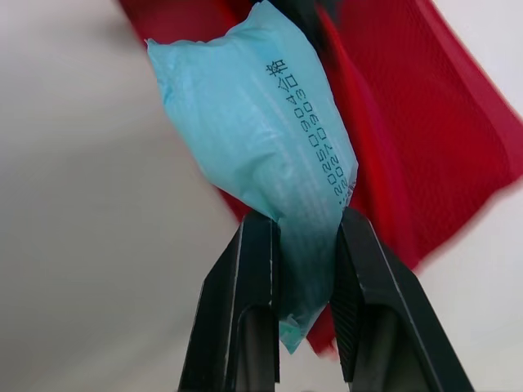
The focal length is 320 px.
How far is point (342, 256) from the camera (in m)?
0.068
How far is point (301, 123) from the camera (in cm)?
7.6
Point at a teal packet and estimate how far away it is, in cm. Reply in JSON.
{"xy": [261, 122], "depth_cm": 7.5}
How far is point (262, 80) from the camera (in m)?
0.078
